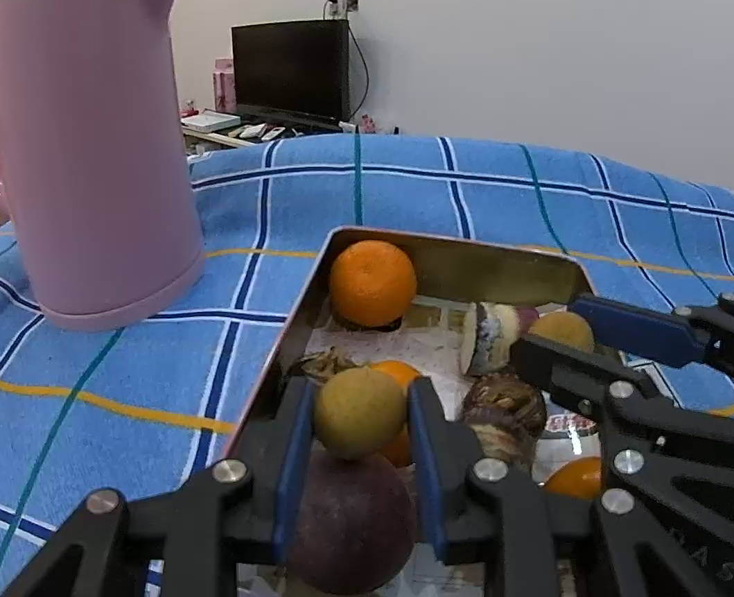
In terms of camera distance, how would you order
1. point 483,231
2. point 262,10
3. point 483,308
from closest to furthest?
point 483,308 < point 483,231 < point 262,10

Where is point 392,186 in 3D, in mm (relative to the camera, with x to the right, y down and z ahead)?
(20, -89, 327)

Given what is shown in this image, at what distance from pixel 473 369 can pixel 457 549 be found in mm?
135

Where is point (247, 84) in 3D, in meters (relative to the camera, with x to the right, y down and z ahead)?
(-0.602, -1.076, 1.888)

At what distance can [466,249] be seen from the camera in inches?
9.40

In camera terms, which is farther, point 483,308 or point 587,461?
point 483,308

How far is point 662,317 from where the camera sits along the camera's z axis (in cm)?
12.4

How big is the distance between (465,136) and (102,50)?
1.49 m

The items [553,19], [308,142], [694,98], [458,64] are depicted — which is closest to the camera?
[308,142]

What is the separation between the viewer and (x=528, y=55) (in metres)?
1.18

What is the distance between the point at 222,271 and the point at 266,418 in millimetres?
162

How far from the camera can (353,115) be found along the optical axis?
5.614 feet

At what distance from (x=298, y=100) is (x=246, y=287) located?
172.6 cm

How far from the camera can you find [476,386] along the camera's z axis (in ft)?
0.60

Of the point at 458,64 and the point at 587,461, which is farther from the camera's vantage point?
the point at 458,64

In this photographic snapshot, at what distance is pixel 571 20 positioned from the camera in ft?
3.36

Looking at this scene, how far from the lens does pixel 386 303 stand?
0.732 feet

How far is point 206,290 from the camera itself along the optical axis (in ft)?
0.89

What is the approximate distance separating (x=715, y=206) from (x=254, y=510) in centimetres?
50.4

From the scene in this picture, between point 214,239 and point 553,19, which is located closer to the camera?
point 214,239

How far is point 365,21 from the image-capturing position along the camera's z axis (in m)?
1.49

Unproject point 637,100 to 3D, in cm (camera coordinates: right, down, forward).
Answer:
(85.1, -60.8, 102.1)

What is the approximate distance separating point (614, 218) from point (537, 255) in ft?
0.56
